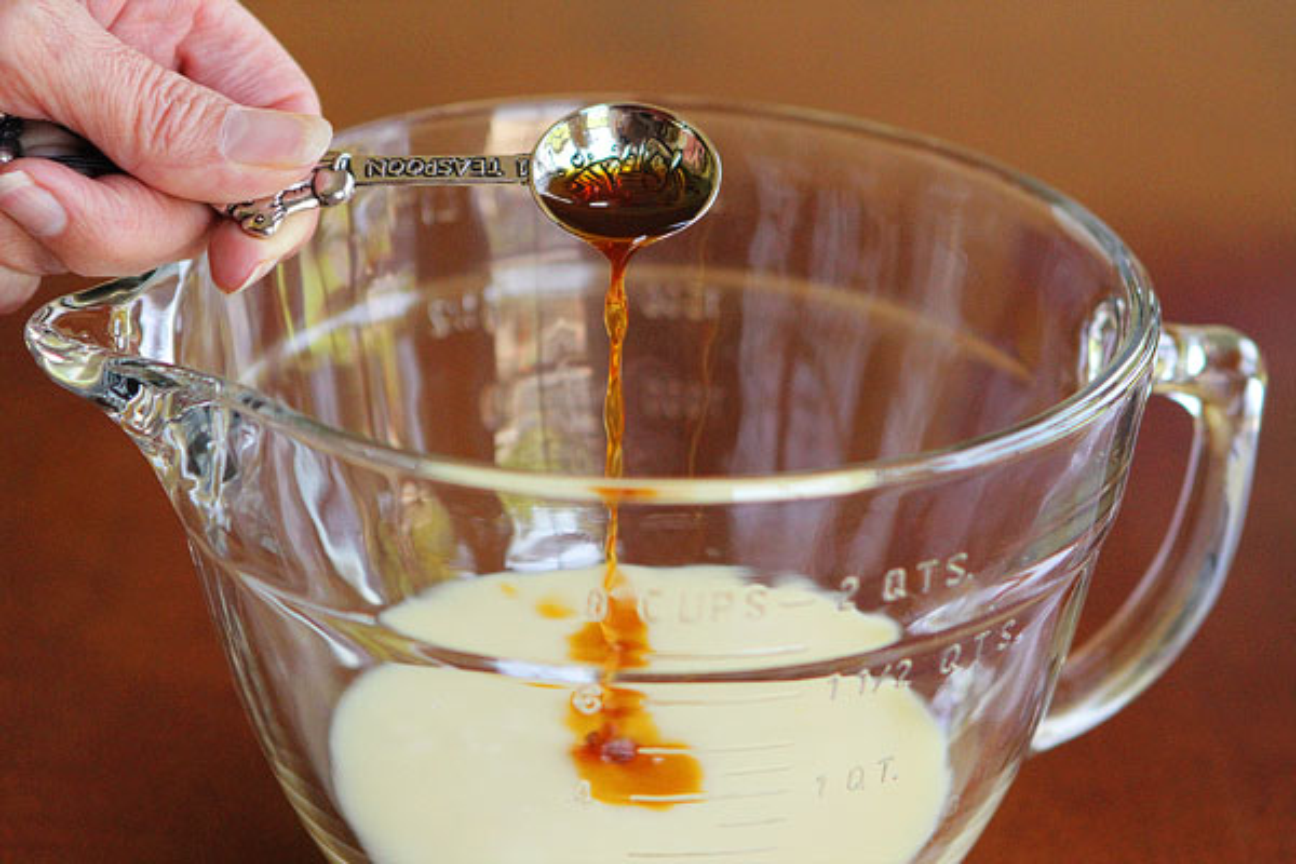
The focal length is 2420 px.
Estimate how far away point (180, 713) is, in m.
0.56
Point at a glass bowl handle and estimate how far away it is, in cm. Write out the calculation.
Location: (1191, 532)
Edge pixels: (1048, 748), (1243, 338)
Span in the image = sqrt((1243 - 1048)**2 + (748 - 338)**2) = 454 px
True span ~ 9.7 cm
Distance from the camera = focal length * true span / span in the image = 2420 * 9.7 / 454 = 51.7 cm
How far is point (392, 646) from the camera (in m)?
0.44
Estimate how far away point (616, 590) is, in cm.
42.1
